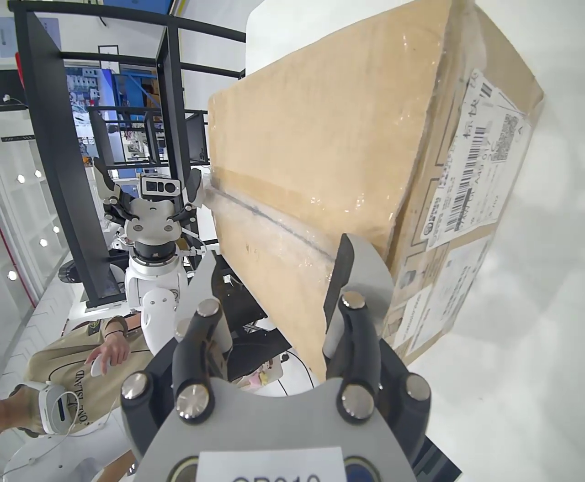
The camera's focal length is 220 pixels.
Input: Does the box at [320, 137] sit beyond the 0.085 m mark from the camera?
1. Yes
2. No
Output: 1. Yes
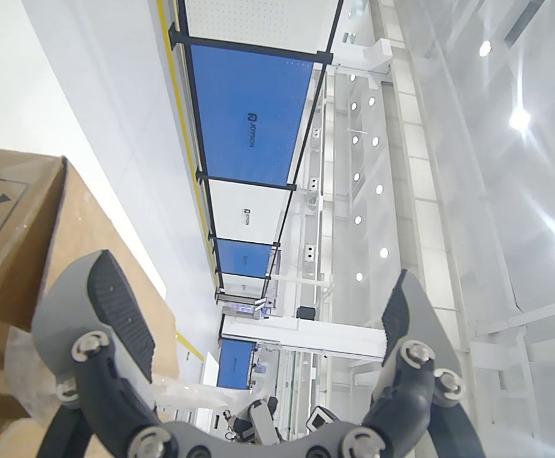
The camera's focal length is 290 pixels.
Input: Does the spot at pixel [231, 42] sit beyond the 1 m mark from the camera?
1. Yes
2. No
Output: 1. Yes
